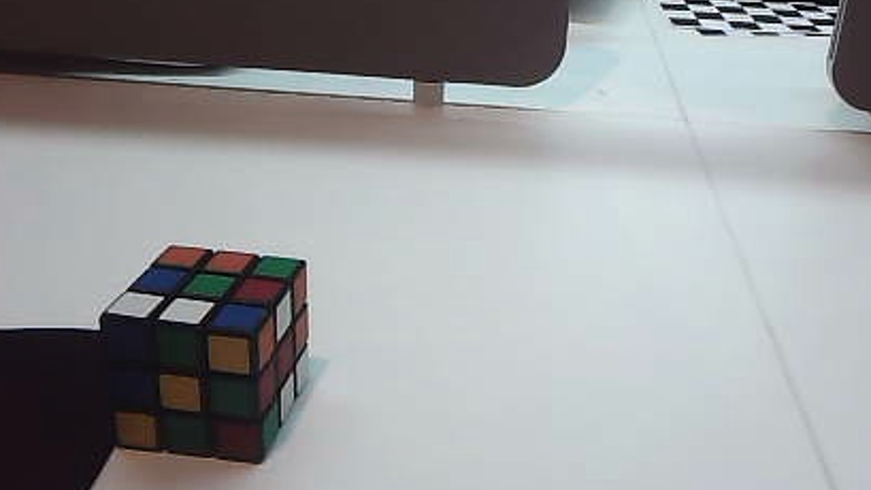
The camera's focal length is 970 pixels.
the cube at pixel (207, 333) width, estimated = 0.071 meters
